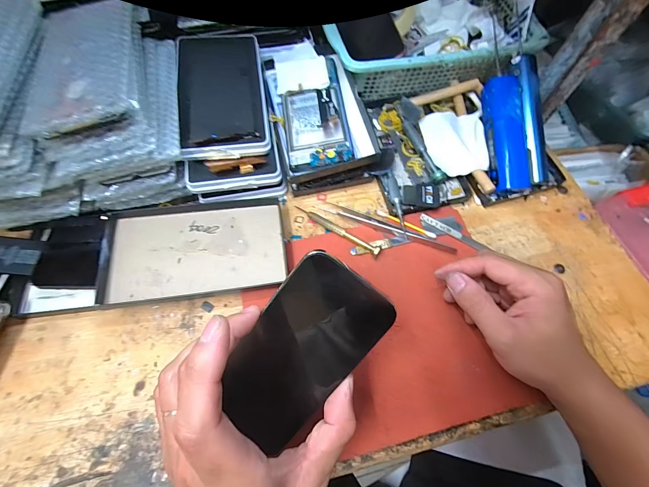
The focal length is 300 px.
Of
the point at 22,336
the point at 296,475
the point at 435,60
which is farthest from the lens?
the point at 435,60

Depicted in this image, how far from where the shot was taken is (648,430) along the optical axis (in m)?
0.213

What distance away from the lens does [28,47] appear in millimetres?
279

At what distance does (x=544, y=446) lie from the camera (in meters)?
0.347

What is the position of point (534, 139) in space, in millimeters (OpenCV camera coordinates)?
(238, -118, 341)

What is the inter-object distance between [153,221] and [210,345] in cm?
23.5

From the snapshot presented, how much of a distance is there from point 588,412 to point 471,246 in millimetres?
163

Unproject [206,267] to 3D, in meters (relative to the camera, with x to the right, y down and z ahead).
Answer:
(-0.119, 0.024, 0.303)

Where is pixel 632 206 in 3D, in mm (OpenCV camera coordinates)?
(405, -49, 394)

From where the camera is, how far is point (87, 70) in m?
0.265

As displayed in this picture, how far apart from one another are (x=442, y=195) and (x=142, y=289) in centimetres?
33.7

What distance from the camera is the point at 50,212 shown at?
0.303 meters

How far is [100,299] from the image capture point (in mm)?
277

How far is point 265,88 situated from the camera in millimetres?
363

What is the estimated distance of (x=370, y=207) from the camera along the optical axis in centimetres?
35.3

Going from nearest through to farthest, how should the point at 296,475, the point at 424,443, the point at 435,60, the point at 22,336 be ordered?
1. the point at 296,475
2. the point at 424,443
3. the point at 22,336
4. the point at 435,60

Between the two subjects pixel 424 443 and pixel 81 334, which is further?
pixel 81 334

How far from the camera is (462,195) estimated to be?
356 millimetres

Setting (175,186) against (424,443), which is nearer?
(424,443)

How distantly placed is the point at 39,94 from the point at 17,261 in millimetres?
161

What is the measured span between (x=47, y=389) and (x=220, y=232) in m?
0.205

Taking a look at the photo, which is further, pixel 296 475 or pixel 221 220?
pixel 221 220

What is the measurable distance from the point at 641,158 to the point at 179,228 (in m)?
0.689
